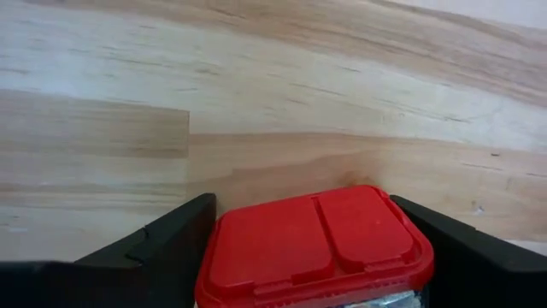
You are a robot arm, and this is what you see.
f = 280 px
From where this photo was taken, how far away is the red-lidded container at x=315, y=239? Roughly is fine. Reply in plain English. The z-distance from the camera to the red-lidded container at x=315, y=239 is 8cm.
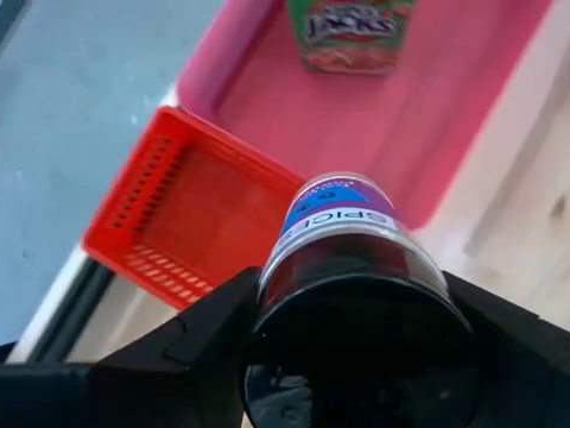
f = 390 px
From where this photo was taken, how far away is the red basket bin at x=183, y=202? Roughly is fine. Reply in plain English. The z-distance from the camera to the red basket bin at x=183, y=202 is 32cm.
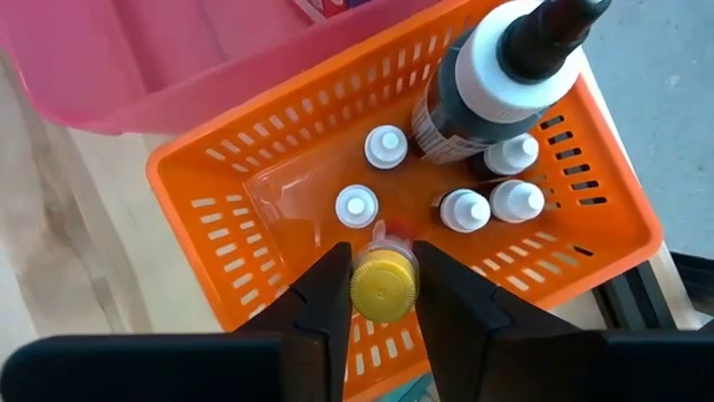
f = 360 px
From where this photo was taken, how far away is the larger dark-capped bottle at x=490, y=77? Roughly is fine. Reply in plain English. The z-distance from the camera to the larger dark-capped bottle at x=490, y=77 is 9cm.
